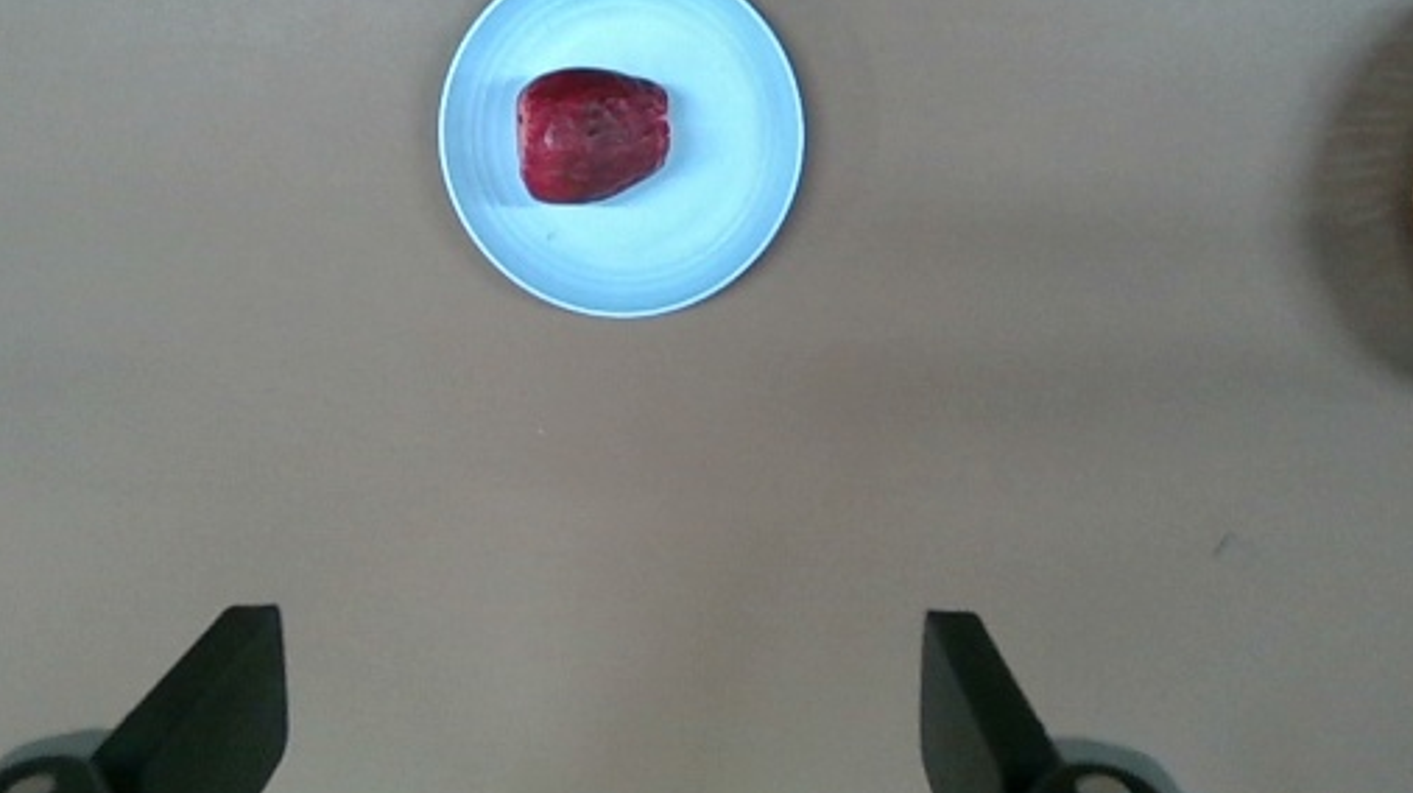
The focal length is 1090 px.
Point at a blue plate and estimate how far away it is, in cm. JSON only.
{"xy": [646, 252], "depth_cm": 61.8}
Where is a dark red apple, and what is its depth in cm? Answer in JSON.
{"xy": [590, 121], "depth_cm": 54.7}
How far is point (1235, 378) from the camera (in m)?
0.631
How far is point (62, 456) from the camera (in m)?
0.663
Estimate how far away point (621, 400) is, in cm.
64.5
